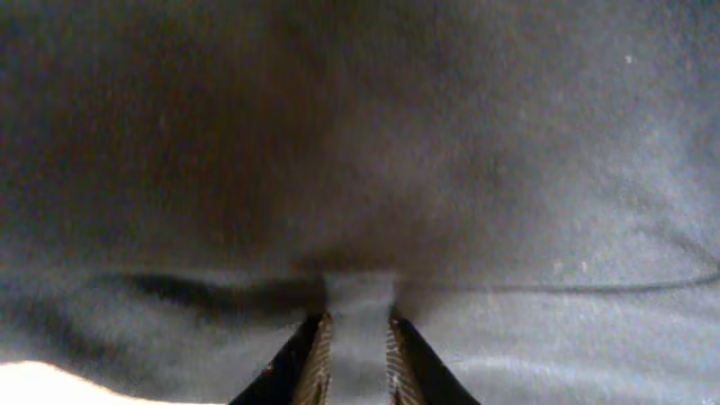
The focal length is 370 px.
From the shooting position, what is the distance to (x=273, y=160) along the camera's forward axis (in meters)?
0.082

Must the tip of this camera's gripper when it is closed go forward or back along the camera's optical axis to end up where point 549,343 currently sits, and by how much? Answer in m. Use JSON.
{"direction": "forward", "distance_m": 0.026}

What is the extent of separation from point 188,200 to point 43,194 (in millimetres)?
32

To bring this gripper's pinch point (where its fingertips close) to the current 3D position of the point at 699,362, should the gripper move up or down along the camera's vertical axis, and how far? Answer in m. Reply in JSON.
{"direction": "down", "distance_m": 0.025}

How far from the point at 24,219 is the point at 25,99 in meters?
0.029

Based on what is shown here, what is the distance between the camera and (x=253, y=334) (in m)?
0.106

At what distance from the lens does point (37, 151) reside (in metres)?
0.077

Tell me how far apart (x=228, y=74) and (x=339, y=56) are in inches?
0.88

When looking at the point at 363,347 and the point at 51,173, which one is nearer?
the point at 51,173

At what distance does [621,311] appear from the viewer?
0.116 meters

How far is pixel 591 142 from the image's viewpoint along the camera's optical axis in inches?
3.41

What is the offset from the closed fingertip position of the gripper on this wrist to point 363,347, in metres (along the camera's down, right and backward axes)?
(0.011, 0.002, -0.018)

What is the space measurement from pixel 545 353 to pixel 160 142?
5.19 inches

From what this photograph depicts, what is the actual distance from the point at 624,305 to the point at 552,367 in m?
0.033

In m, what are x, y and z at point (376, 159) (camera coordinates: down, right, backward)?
(-0.010, 0.003, -0.084)

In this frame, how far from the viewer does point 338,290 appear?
10.1cm

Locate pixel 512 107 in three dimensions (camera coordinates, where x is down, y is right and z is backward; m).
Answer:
(-0.021, 0.033, -0.081)

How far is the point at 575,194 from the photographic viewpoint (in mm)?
93

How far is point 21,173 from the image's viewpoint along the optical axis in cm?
7.9

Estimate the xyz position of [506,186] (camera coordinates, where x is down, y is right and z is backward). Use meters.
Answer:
(-0.004, 0.036, -0.090)

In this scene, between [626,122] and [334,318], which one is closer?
[626,122]

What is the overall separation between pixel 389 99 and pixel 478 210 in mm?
37

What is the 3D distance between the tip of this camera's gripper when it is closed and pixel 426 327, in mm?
27

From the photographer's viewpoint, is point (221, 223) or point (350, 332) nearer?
point (221, 223)

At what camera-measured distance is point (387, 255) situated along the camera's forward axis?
0.318 ft
